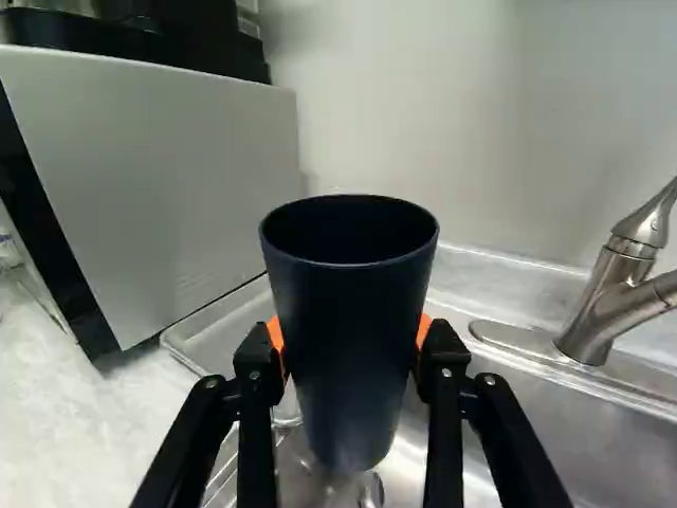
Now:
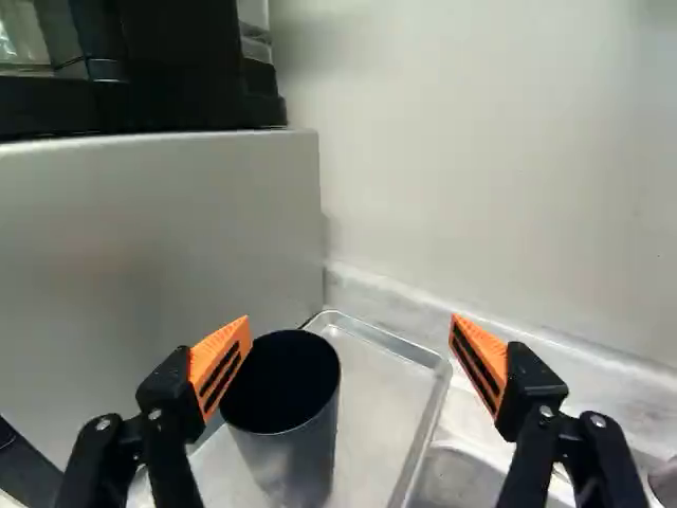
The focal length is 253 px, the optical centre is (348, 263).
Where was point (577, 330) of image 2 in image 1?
[499, 243]
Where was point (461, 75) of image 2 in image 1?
[401, 47]
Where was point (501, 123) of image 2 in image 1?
[431, 81]
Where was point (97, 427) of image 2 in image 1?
on the gripper
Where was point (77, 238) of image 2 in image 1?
[129, 127]
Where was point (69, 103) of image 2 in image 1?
[126, 41]
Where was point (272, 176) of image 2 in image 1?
[260, 118]
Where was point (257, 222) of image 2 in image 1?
[249, 153]
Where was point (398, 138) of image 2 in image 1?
[359, 99]
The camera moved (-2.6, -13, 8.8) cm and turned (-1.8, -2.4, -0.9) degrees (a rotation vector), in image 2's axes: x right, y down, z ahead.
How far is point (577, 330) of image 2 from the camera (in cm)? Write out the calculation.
In image 1: (499, 243)
Lens distortion: small
Corrected for the turn = (499, 243) rotated by (1.8, 2.4, 0.9) degrees = (515, 237)
Shift in y = 237 − 330 = -93 px
Pixels from centre = 237 − 263 = -26 px
Depth = (focal length × move down − pixels from centre × move ahead) / shift = (253 × (-13) − (-26) × 8.8) / (-93) = (-3289 − (-228.8)) / (-93) = -3060.2 / (-93) = 32.9 cm
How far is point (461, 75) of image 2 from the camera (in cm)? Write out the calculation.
In image 1: (401, 47)
Lens distortion: small
Corrected for the turn = (401, 47) rotated by (1.8, 2.4, 0.9) degrees = (417, 32)
Shift in x = 417 − 461 = -44 px
Pixels from centre = 417 − 348 = 69 px
Depth = (focal length × move right − pixels from centre × move ahead) / shift = (253 × (-2.6) − 69 × 8.8) / (-44) = (-657.8 − 607.2) / (-44) = -1265 / (-44) = 28.8 cm
